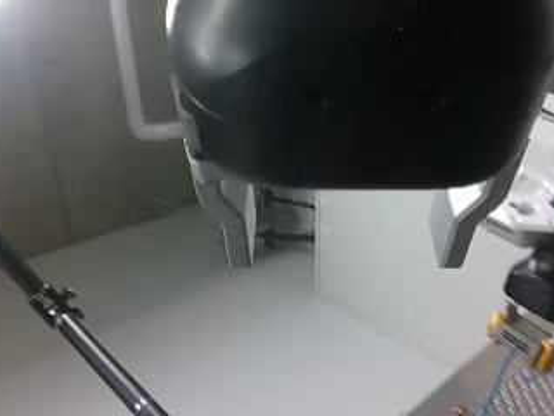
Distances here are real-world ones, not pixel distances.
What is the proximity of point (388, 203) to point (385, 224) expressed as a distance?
0.262ft

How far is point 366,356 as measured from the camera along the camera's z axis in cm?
178.5

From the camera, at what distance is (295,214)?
2.410m

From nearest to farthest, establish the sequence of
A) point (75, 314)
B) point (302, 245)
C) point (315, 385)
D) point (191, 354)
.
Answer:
1. point (75, 314)
2. point (315, 385)
3. point (191, 354)
4. point (302, 245)

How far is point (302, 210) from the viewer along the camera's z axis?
238.1cm

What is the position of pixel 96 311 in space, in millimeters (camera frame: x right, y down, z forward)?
(-700, 400, 2079)

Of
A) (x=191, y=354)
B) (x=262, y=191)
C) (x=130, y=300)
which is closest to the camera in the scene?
(x=191, y=354)

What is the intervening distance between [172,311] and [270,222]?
626 millimetres

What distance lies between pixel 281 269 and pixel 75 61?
1329 millimetres

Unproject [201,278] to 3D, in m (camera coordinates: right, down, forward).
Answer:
(-0.325, 0.304, 2.288)

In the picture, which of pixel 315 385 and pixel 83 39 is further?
pixel 83 39

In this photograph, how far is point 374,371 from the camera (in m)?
1.718

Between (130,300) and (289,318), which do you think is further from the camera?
(130,300)

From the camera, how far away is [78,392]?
5.491ft

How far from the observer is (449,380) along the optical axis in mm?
676

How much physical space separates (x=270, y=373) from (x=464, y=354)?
62.7 centimetres

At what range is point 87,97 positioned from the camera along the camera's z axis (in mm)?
2556

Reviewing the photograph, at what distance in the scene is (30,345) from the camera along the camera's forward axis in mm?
1903

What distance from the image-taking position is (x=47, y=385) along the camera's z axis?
1.709 meters

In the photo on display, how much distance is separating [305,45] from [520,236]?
0.370 metres

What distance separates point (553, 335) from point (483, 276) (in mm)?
1100

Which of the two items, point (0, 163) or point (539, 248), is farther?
point (0, 163)

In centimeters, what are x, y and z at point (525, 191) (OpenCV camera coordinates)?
(19.6, -1.3, 40.8)
